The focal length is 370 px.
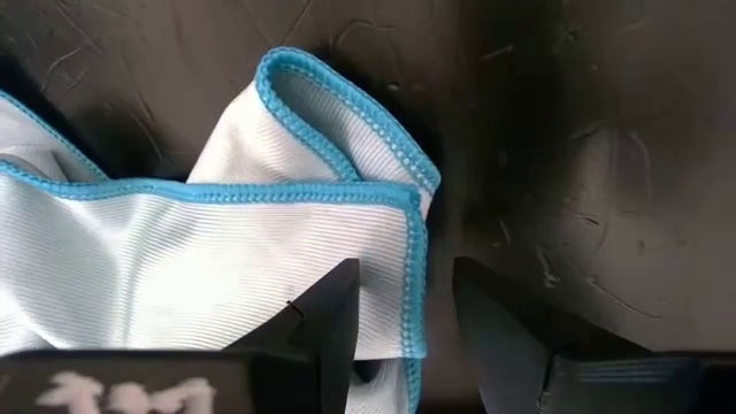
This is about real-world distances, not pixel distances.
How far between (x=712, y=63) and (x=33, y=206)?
0.202 metres

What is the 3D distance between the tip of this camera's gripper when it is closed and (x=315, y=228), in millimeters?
31

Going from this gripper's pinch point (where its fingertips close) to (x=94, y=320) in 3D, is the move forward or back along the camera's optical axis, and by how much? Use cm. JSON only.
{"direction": "forward", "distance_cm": 2.6}

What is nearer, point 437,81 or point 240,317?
point 437,81

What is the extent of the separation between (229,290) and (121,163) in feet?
0.229

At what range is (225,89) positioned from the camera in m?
0.117

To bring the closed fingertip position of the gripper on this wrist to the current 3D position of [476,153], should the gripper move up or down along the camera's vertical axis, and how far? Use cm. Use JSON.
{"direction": "up", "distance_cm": 3.5}

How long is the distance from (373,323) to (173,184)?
0.085 meters

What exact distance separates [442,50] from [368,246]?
57 mm

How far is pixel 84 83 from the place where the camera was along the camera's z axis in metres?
0.129

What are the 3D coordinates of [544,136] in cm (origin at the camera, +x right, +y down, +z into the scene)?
(4.8, -2.0, 10.1)

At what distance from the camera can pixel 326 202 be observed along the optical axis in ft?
0.372

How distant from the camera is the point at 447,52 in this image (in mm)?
96

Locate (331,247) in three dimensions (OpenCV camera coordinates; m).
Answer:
(-0.012, 0.012, 0.115)

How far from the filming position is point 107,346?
0.443 feet

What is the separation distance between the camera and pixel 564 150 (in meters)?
0.101

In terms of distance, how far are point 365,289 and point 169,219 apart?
78mm

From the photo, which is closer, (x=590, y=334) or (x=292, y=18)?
(x=590, y=334)

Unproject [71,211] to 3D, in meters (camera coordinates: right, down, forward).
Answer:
(-0.110, 0.001, 0.136)

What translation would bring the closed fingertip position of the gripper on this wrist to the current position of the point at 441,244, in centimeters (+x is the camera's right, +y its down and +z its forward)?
(1.4, -0.6, 1.8)

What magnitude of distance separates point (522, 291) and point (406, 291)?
35 millimetres

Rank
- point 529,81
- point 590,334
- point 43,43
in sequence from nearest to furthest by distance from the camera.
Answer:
point 590,334 < point 529,81 < point 43,43

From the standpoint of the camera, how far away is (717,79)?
0.084m

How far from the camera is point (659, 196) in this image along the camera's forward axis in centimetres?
10.0

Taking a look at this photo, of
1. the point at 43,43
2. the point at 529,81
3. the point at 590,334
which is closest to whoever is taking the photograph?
the point at 590,334

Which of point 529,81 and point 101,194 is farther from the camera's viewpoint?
point 101,194

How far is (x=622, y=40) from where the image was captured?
8.4 centimetres
